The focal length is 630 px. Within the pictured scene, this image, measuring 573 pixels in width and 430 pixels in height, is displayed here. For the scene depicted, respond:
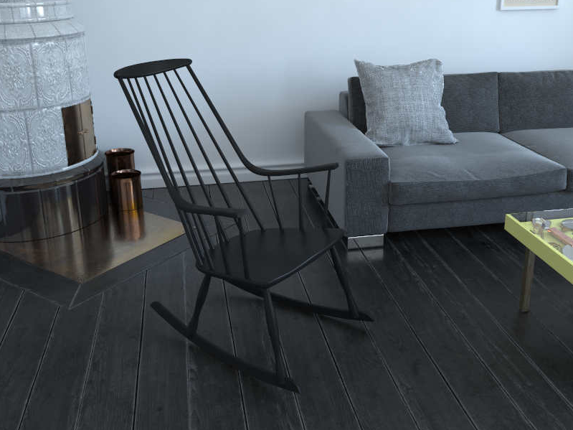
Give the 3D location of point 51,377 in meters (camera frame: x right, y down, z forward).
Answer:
(-0.81, 0.56, 2.28)

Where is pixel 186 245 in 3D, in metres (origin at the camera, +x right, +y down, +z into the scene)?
(-0.50, 0.15, 3.25)

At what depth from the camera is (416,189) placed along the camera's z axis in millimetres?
3050

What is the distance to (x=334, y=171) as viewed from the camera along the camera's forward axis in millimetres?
3206

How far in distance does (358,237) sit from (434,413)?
1.21 meters

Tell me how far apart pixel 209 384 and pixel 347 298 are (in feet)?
2.04

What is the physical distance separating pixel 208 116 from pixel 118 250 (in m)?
1.14

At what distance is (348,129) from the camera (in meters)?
3.44

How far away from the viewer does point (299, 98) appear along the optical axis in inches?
157

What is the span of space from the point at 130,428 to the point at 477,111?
2.71 meters

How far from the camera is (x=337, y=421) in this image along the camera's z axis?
2.04 metres

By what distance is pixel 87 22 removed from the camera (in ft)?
11.9

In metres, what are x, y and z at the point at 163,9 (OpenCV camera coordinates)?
(-0.73, -1.21, 3.66)

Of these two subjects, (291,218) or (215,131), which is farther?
(215,131)

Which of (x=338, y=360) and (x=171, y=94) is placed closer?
(x=338, y=360)

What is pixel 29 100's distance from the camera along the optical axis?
3101 mm

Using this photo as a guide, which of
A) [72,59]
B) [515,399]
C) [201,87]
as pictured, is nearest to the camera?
[515,399]

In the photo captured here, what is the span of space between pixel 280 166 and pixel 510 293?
184 centimetres

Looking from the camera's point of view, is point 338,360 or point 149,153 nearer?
point 338,360

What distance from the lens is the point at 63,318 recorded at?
263 centimetres

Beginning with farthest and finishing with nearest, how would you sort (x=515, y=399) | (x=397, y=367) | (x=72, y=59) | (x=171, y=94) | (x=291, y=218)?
(x=171, y=94)
(x=291, y=218)
(x=72, y=59)
(x=397, y=367)
(x=515, y=399)

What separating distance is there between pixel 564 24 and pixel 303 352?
308cm

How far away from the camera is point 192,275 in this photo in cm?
296
